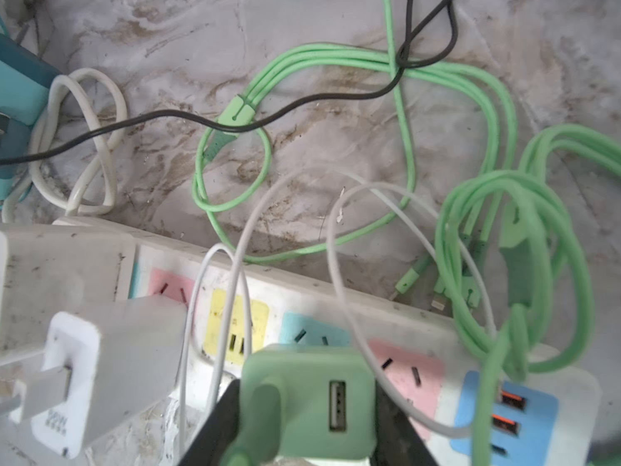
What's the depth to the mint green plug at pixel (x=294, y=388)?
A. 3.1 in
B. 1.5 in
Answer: A.
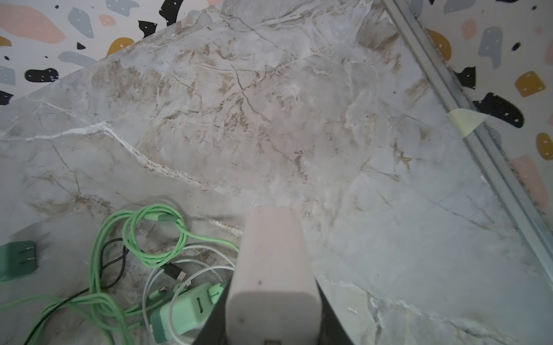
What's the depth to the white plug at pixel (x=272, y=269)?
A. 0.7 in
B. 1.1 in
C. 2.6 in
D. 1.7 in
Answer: C.
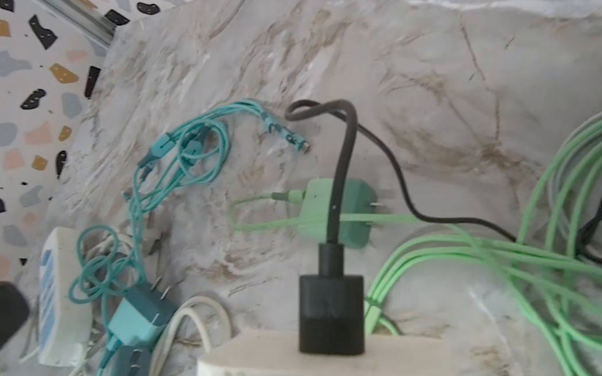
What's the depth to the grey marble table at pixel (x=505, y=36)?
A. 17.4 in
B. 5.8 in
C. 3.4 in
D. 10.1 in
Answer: D.
